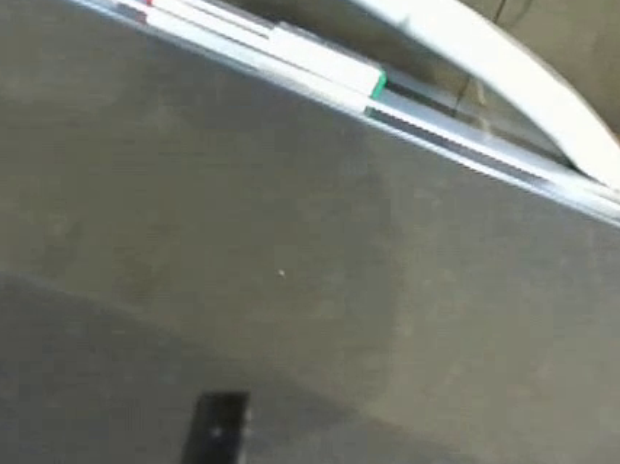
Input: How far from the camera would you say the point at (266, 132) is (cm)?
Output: 40.7 centimeters
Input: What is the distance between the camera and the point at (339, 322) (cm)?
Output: 42.3 centimeters
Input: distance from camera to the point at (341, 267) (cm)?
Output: 41.8 centimeters
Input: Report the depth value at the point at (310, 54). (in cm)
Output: 44.6 centimeters
